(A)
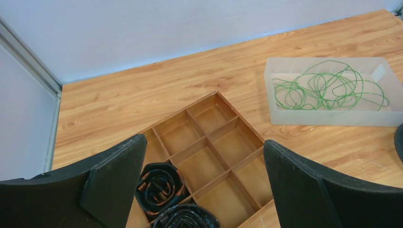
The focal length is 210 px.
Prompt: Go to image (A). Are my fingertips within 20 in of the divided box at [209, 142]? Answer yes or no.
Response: Yes.

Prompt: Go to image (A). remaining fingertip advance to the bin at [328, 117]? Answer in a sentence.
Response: It's 8.1 in.

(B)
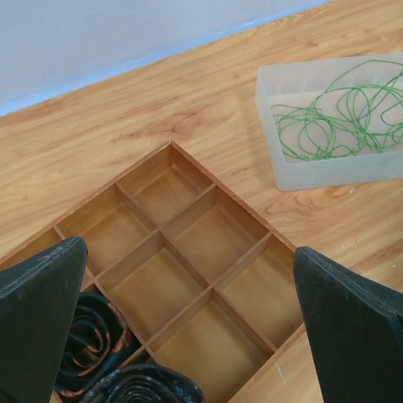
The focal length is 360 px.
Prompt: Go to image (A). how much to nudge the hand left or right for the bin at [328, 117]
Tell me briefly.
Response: 10.5 in right or so.

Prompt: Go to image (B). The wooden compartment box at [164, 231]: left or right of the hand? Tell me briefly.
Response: Left.

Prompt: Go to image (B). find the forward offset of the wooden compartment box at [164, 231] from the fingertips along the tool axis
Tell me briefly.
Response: Around 6.0 in to go.

